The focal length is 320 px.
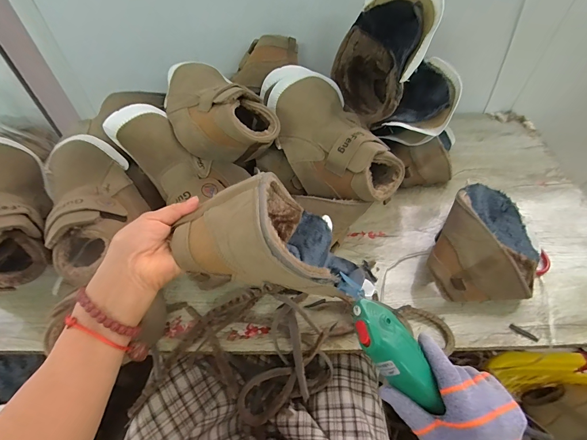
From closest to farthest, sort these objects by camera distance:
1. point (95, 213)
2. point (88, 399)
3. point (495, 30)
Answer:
point (88, 399)
point (95, 213)
point (495, 30)

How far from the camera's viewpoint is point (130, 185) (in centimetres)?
55.7

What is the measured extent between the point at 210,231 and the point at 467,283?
0.411 meters

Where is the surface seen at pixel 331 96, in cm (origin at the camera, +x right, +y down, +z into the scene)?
(6.9, -22.6, 59.0)

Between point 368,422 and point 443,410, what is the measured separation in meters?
0.218

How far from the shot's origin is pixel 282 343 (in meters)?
0.501

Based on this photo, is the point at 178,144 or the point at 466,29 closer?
the point at 178,144

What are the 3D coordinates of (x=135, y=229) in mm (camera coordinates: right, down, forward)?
(-156, 9, 319)

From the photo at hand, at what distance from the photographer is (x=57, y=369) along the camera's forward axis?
0.906ft

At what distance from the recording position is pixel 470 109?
0.872 meters

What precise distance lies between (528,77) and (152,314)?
997 mm

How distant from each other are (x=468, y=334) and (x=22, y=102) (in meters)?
1.194

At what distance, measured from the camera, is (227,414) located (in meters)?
0.486

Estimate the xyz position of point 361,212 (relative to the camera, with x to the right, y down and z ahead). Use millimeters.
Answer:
(115, -13, 545)

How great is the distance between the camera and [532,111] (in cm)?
120.4

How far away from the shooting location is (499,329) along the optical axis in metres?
0.516

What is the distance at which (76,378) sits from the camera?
0.276m

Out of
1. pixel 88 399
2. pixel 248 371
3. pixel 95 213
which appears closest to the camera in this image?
pixel 88 399

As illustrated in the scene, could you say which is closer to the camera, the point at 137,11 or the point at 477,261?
the point at 477,261

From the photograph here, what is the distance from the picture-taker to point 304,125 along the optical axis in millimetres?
557

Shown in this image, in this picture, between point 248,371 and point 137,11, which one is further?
point 137,11

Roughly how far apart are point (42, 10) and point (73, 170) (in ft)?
1.515

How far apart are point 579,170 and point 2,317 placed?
159.4 cm
